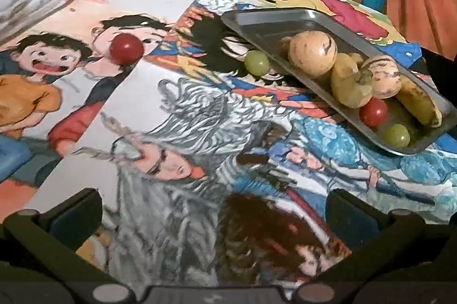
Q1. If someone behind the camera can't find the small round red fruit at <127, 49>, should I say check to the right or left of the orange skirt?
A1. Left.

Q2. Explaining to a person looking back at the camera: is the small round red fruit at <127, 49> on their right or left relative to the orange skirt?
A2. Right.

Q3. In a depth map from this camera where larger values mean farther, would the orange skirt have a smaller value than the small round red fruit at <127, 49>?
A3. No.

